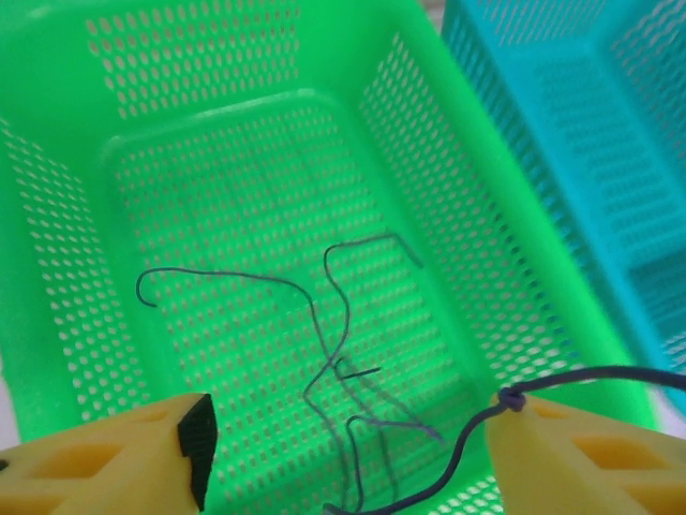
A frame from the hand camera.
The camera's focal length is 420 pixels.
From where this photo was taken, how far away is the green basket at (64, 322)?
Approximately 18.7 cm.

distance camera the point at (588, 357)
Looks like 22.2 cm.

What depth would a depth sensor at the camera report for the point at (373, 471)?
About 26.1 cm.

